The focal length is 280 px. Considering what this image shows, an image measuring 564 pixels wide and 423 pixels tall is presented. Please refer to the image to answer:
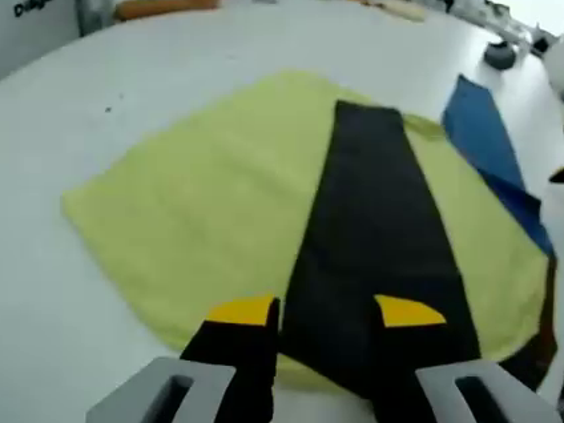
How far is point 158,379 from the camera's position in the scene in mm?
62

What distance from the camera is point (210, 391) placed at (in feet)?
0.198

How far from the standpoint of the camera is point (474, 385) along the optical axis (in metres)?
0.051

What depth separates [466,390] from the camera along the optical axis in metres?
0.053

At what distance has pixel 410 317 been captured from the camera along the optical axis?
88 mm
